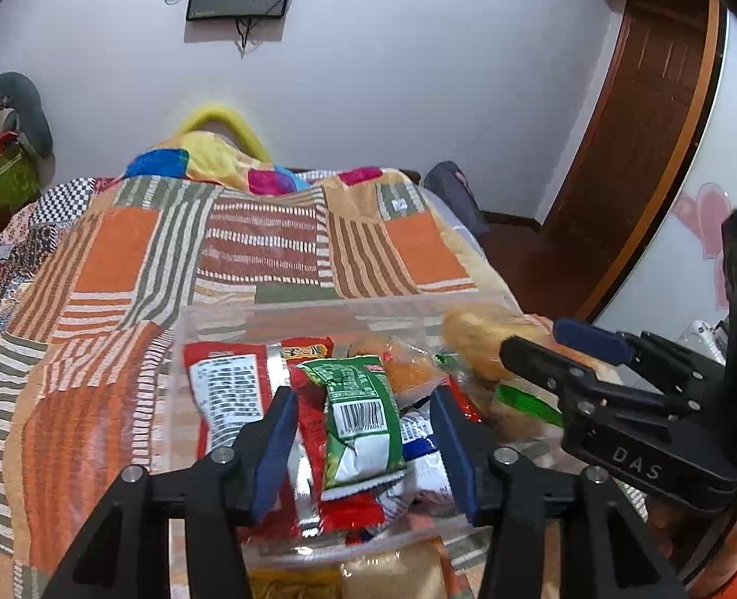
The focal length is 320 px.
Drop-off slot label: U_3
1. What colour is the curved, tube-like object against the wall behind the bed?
Yellow
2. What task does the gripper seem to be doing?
Picking or placing packets in a clear bin
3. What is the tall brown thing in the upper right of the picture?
It is a wooden door.
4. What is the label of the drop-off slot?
The drop-off slot label is U_3.
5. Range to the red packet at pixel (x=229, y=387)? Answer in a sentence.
The scene depth at the red packet at pixel (x=229, y=387) is 5.8 inches.
